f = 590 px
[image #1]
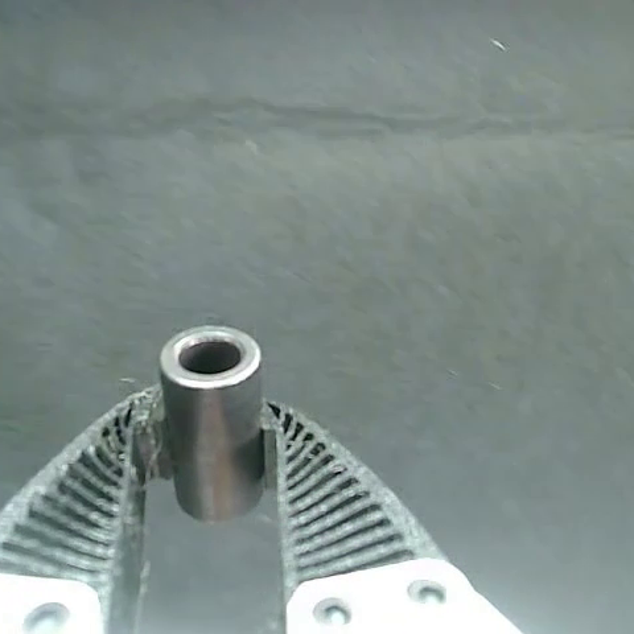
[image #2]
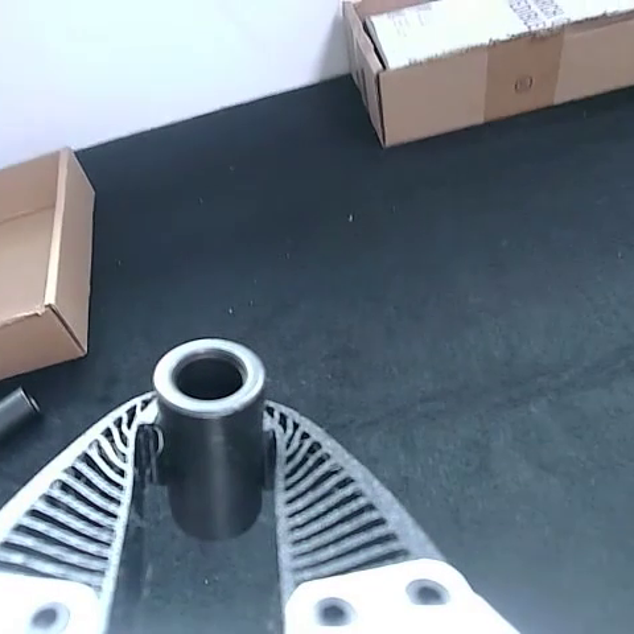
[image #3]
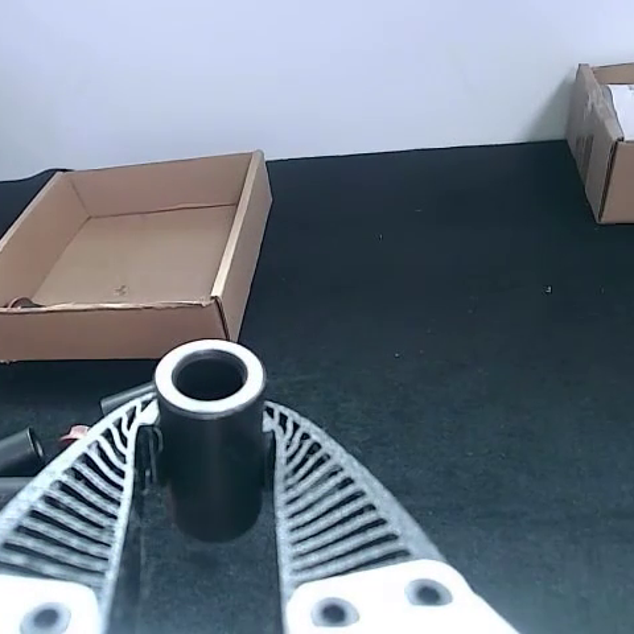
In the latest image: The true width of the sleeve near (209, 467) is 20 millimeters.
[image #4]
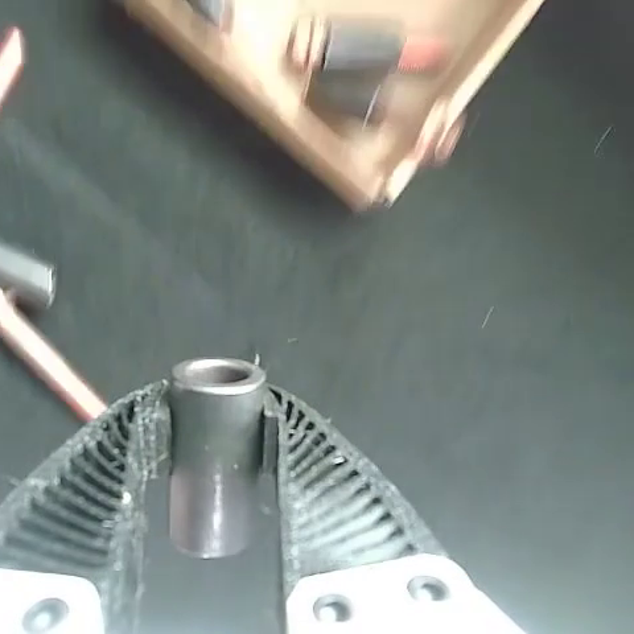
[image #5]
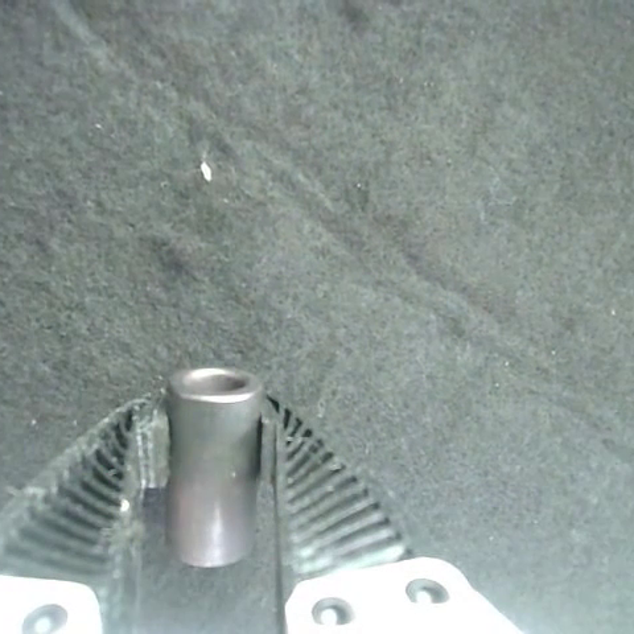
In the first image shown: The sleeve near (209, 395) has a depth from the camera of 110 millimeters.
